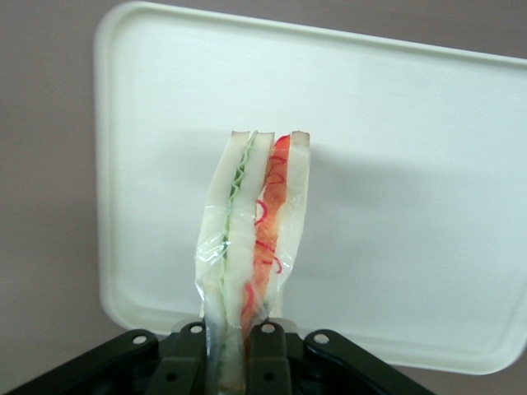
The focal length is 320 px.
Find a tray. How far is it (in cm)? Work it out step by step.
Location: (395, 148)
Opposite edges: (294, 320), (331, 31)
Size in the image = √((331 − 294)² + (320 − 31)²) = 291 px
True size ≈ 24.1 cm
Distance from the camera = focal length × true size ÷ size in the image = 320 × 24.1 ÷ 291 = 26.5 cm
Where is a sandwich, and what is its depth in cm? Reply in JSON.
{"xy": [254, 239], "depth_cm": 12.2}
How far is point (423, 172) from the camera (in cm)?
24.9
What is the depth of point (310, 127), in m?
0.241
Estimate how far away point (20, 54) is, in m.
0.232
